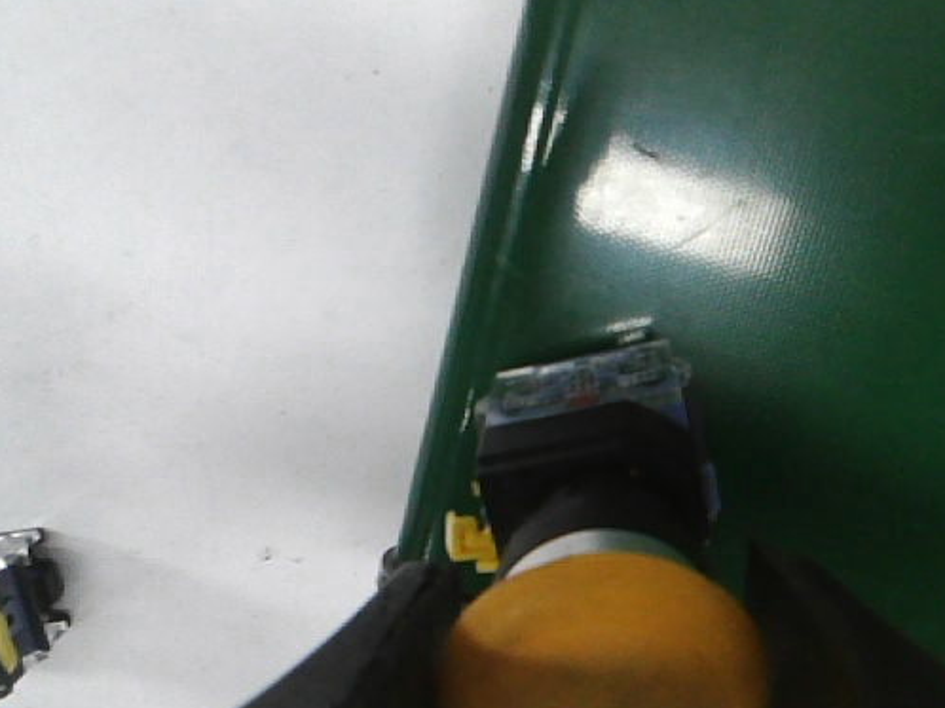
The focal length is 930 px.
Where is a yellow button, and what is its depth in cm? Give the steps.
Pixel: (606, 674)
Endpoints: (439, 691), (767, 691)
Size in the image = 767 − 439 = 328 px
Physical size ≈ 3.7 cm
Depth = focal length × physical size / size in the image = 930 × 3.7 / 328 = 10.5 cm
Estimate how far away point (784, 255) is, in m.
0.17
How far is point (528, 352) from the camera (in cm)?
17.2
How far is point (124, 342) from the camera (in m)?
0.23
